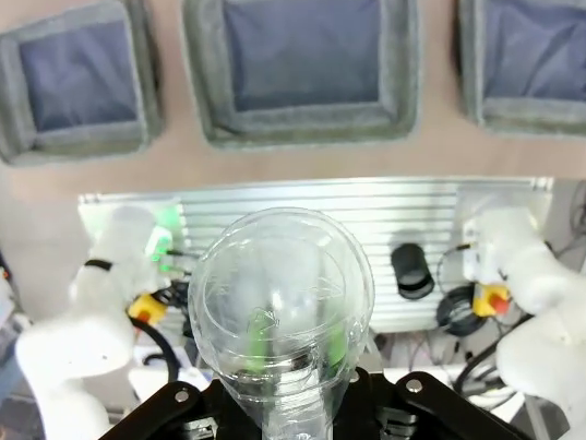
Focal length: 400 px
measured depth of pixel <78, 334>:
53.2 cm.
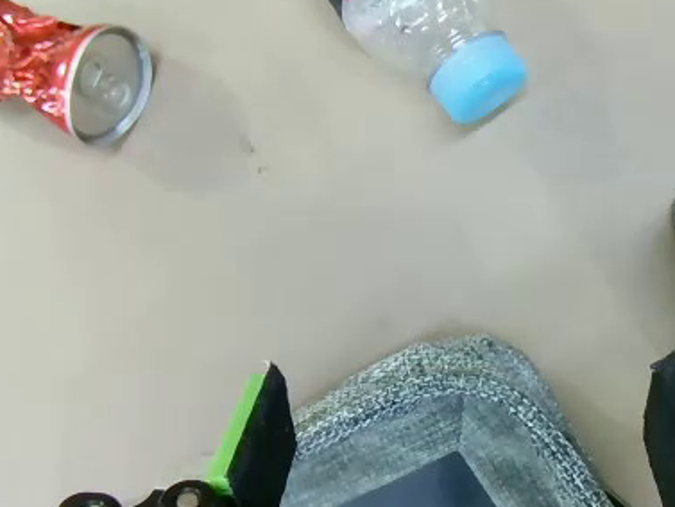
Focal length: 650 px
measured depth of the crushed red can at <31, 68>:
24.6 cm.
